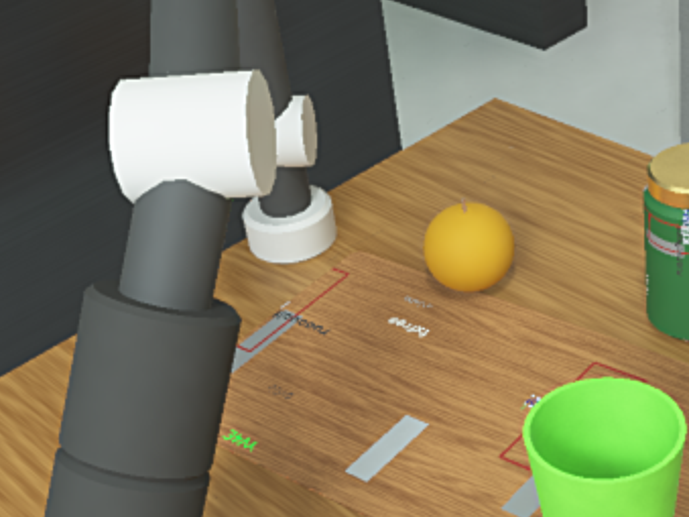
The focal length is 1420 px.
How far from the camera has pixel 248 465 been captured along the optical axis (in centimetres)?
89.5

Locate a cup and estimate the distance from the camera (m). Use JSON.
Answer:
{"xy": [608, 515], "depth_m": 0.685}

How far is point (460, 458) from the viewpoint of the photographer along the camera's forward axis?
0.868 meters

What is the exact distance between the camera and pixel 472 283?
98.9 cm

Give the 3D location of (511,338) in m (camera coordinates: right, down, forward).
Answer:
(0.114, 0.055, 0.962)

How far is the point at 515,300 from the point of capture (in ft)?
3.284

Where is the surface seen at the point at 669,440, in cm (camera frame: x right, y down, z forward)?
(16.7, 9.3, 71.8)

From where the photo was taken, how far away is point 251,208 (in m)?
1.092

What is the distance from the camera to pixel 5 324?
1193 mm

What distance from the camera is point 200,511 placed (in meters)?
0.616

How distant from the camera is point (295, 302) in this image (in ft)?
3.403
